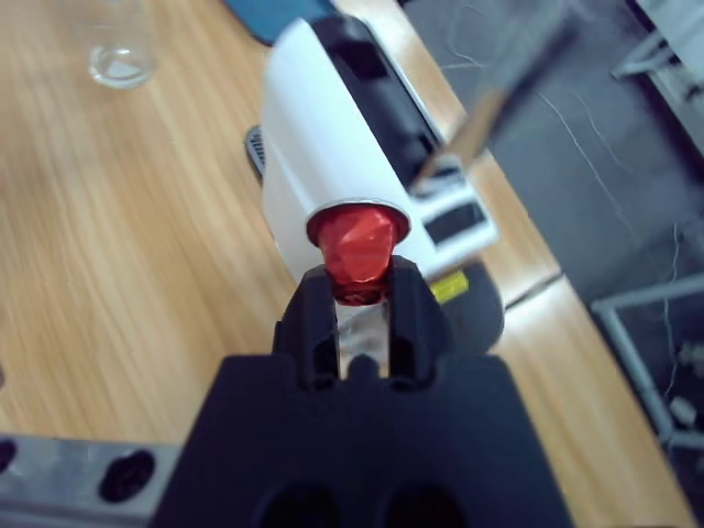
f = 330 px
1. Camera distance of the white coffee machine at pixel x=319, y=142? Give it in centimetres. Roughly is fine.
It's 22 cm away.
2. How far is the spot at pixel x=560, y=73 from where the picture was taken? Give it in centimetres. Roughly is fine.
It's roughly 223 cm from the lens.
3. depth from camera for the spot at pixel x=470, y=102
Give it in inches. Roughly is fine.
About 71 in from the camera.
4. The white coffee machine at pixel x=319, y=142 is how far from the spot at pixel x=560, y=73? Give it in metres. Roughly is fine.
It comes to 2.79 m.
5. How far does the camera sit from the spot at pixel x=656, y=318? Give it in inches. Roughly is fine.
I'd say 72 in.
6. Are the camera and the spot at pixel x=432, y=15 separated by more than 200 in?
No.
